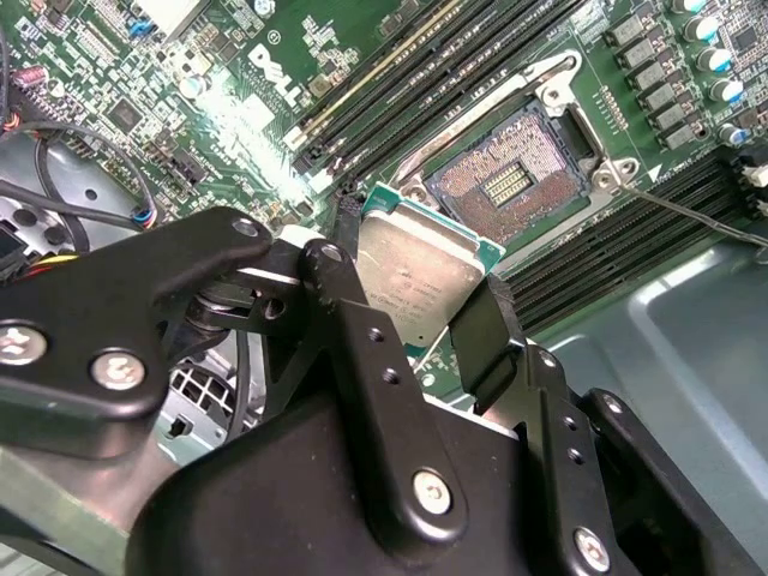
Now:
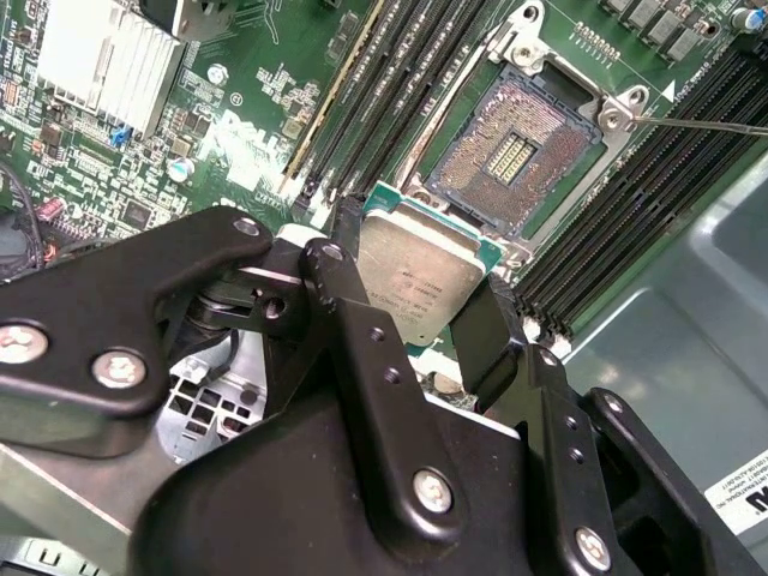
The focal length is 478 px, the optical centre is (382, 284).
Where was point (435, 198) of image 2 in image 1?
[429, 197]
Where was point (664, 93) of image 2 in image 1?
[650, 172]
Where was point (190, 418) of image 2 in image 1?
hidden
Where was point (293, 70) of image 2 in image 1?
[340, 30]
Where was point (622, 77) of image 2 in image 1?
[622, 146]
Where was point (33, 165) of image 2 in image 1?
[24, 22]
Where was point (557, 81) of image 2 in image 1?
[570, 129]
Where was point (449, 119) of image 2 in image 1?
[467, 130]
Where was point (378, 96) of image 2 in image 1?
[411, 85]
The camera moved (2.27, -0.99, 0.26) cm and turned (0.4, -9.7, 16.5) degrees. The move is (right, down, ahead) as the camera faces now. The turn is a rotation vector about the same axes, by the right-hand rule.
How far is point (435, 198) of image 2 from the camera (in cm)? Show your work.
In image 1: (429, 197)
Lens distortion: small
Without the rotation = (429, 197) rotated by (-0.4, 9.7, -16.5) degrees = (484, 176)
Parallax in x = 484 − 435 = 49 px
Pixels from centre = 484 − 382 = 102 px
Depth = (focal length × move right − pixels from centre × move ahead) / parallax = (478 × 2.27 − 102 × 0.26) / 49 = (1085.06 − 26.52) / 49 = 1058.54 / 49 = 21.6 cm
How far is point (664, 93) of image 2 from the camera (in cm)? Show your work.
In image 1: (650, 172)
Lens distortion: small
Without the rotation = (650, 172) rotated by (-0.4, 9.7, -16.5) degrees = (717, 71)
Parallax in x = 717 − 664 = 53 px
Pixels from centre = 717 − 382 = 335 px
Depth = (focal length × move right − pixels from centre × move ahead) / parallax = (478 × 2.27 − 335 × 0.26) / 53 = (1085.06 − 87.1) / 53 = 997.96 / 53 = 18.8 cm
